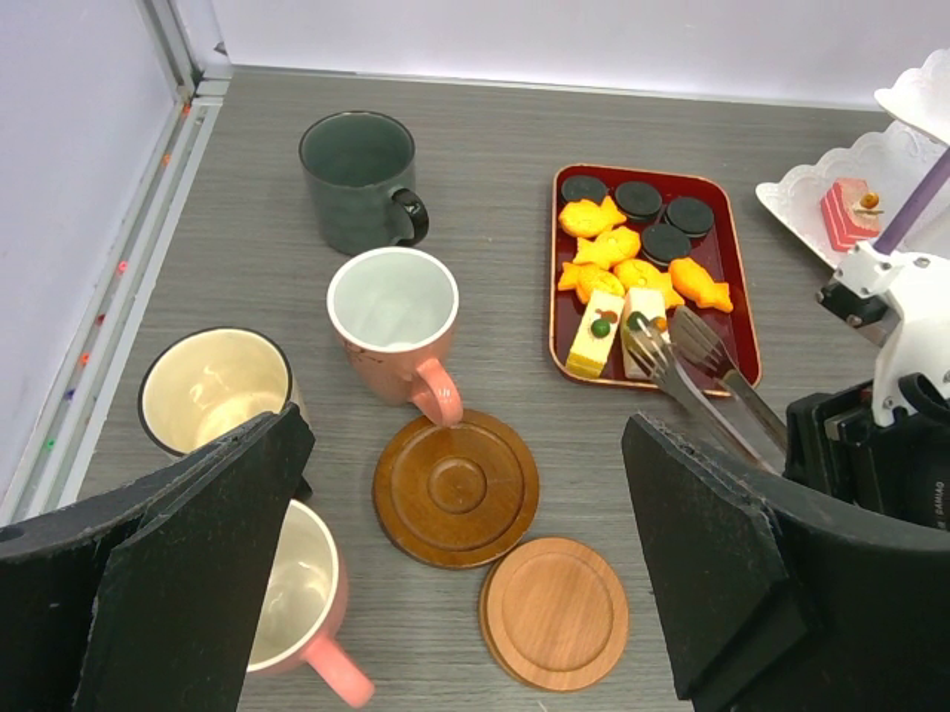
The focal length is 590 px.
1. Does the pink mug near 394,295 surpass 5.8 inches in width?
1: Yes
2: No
2: No
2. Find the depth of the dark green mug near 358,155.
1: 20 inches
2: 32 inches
1: 20 inches
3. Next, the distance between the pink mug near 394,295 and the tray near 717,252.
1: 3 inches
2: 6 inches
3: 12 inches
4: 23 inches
3: 12 inches
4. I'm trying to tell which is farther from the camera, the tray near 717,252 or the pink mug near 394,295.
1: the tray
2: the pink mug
1: the tray
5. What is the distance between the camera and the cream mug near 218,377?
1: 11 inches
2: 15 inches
2: 15 inches
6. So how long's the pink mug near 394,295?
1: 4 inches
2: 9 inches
1: 4 inches
